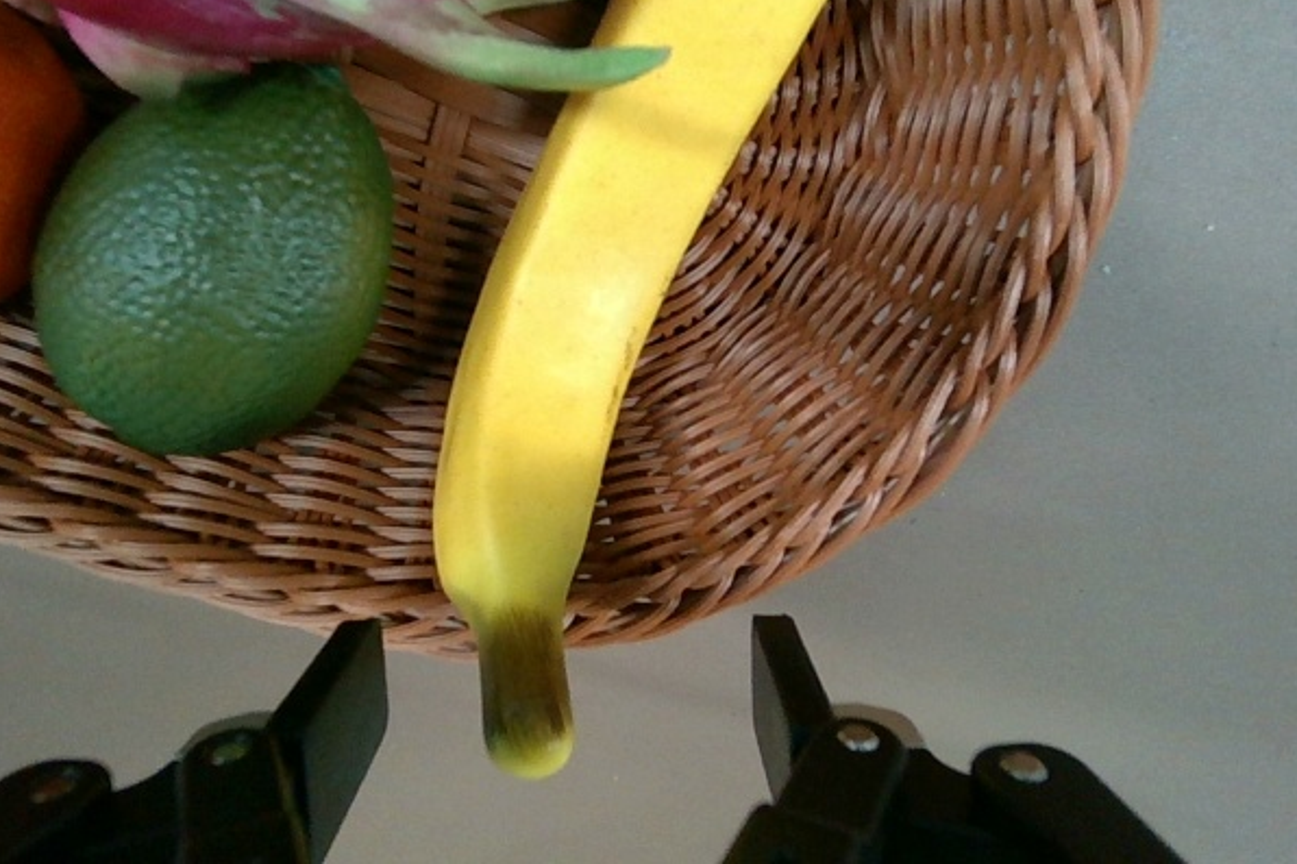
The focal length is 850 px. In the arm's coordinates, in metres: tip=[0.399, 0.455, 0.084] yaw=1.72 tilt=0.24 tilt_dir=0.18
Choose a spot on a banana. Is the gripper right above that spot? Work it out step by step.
Banana: pixel (619, 257)
Where the gripper would land: (568, 651)
Offset right in the image ≈ 0.011 m
Offset up in the image ≈ 0.073 m
Image right, in the arm's axes = (cos(yaw), sin(yaw)) = (cos(1.72), sin(1.72)) = (-0.149, 0.989)
Image up, in the arm's axes = (-sin(yaw), cos(yaw)) = (-0.989, -0.149)
Move = offset right × image right + offset up × image up = 0.011 × (-0.149, 0.989) + 0.073 × (-0.989, -0.149) = (-0.074, 0.000) m
Target = tip + move = (0.399, 0.455) + (-0.074, 0.000) = (0.325, 0.455) m
Length of the move = √((-0.074)² + 0.000²) = 0.074 m
Lined up (within 0.02 m)? 0.074 ≥ 0.02, so no
